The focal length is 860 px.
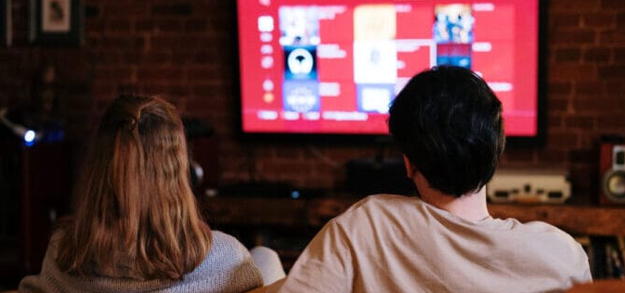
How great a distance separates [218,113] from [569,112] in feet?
5.83

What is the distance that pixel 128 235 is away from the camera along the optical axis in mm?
1726

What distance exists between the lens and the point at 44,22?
470cm

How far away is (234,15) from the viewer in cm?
429

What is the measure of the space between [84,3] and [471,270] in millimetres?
3662

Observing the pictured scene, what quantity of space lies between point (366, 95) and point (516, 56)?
0.73m

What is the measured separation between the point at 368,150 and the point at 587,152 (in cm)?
106

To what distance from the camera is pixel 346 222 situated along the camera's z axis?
1459mm

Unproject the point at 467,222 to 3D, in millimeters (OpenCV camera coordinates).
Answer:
(263, 128, 1456)

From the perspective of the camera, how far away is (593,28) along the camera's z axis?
4.05 meters

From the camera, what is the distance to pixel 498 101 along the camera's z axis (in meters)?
1.48

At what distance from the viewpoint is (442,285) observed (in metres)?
1.45

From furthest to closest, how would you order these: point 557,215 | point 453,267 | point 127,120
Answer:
point 557,215, point 127,120, point 453,267

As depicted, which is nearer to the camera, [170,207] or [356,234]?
[356,234]

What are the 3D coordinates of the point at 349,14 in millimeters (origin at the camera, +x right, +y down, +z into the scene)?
(179, -637, 4136)

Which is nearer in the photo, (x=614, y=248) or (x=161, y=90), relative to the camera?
(x=614, y=248)

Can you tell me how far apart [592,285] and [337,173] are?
3.14 m

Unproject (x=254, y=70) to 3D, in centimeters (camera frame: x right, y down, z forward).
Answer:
(-29, -38, 431)

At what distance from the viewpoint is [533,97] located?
3.99 metres

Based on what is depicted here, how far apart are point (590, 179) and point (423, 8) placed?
115 centimetres

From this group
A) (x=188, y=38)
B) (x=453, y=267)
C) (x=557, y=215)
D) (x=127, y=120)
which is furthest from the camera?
(x=188, y=38)

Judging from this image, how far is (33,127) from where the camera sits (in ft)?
14.6

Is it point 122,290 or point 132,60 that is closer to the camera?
point 122,290
